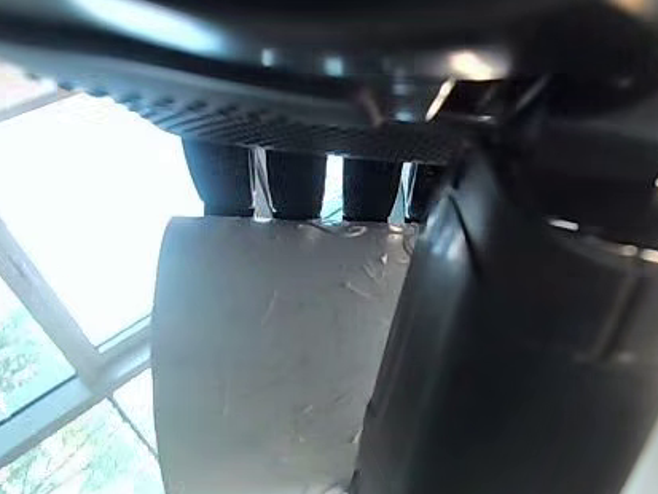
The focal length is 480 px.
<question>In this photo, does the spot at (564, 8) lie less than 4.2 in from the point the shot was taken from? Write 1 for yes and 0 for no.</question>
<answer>1</answer>
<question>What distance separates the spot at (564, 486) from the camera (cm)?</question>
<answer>The camera is 5.8 cm from the spot at (564, 486).</answer>
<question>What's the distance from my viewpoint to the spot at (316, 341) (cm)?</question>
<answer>Estimated at 9.7 cm.</answer>
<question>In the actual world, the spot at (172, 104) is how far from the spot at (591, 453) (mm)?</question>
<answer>Around 69 mm, point to point.</answer>
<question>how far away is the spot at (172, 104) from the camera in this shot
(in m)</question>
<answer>Depth: 0.066 m.</answer>
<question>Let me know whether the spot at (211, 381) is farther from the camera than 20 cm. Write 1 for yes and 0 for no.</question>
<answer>0</answer>
